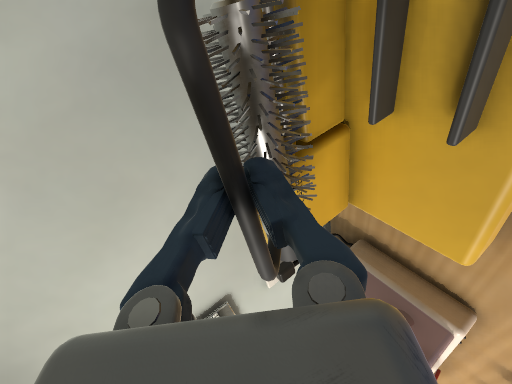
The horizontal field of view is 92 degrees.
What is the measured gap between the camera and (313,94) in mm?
243

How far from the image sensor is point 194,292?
417 mm

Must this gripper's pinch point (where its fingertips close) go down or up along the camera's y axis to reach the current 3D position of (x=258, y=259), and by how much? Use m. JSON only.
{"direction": "down", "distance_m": 0.042}

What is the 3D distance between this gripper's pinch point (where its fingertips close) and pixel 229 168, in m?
0.031

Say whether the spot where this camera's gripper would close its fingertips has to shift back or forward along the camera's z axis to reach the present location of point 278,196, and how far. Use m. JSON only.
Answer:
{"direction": "back", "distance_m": 0.027}

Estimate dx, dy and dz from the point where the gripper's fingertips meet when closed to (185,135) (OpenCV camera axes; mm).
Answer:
(-77, -60, 167)

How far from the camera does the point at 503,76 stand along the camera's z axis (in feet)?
0.538

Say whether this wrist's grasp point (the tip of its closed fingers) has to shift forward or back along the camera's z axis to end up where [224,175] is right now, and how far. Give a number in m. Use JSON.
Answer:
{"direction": "back", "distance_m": 0.028}

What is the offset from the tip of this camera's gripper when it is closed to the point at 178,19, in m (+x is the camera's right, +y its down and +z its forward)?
(-0.013, -0.037, -0.060)

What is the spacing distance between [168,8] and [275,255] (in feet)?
0.445

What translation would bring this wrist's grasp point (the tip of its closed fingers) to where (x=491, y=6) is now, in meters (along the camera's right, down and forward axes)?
(0.131, -0.092, 0.008)

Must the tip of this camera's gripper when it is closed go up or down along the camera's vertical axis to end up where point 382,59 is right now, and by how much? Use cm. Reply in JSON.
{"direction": "up", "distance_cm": 9.7}

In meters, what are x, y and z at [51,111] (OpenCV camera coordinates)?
(-0.177, -0.070, 0.213)

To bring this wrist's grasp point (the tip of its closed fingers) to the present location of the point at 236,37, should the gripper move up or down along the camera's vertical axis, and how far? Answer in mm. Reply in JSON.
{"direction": "up", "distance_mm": 65}

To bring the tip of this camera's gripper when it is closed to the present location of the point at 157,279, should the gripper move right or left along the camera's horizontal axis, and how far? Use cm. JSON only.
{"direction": "left", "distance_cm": 2.5}

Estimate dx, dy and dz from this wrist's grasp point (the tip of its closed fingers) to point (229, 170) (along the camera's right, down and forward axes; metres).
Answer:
(-0.003, -0.001, -0.030)

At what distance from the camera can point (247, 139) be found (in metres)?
0.154

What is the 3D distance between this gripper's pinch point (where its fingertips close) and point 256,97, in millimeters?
45
